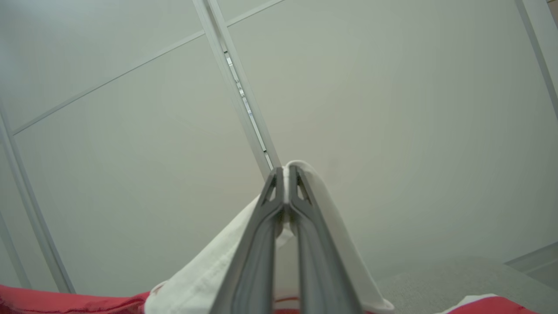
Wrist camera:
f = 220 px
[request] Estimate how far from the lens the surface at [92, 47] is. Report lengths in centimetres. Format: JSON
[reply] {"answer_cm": 84.1}
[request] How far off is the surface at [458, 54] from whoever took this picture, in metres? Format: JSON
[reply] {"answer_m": 0.716}
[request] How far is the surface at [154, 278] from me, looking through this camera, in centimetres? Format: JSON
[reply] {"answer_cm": 83.5}
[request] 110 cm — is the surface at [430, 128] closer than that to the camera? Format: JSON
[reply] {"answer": true}
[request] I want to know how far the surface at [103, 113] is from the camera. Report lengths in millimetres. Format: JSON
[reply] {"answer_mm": 849}
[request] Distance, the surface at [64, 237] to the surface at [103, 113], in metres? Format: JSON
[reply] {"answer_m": 0.566}
